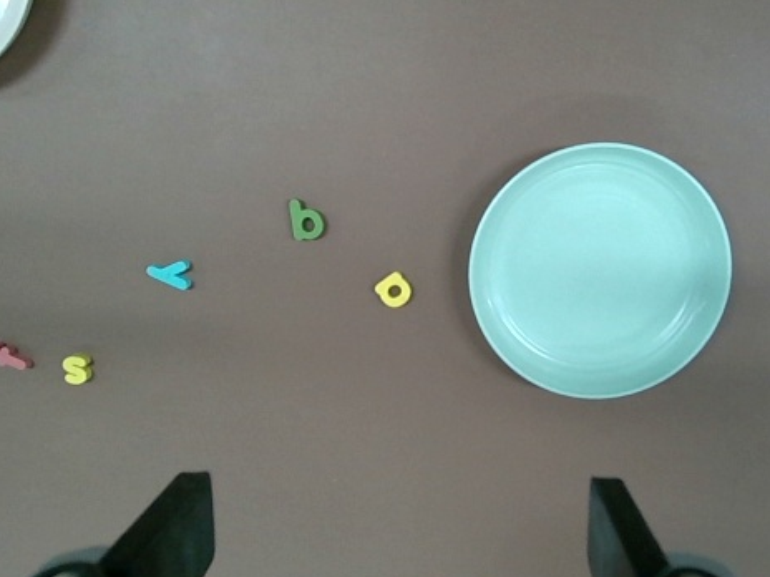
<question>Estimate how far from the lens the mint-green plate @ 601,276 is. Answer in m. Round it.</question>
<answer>Roughly 0.51 m.</answer>
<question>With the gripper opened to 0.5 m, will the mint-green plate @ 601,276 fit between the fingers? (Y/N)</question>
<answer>Y.</answer>
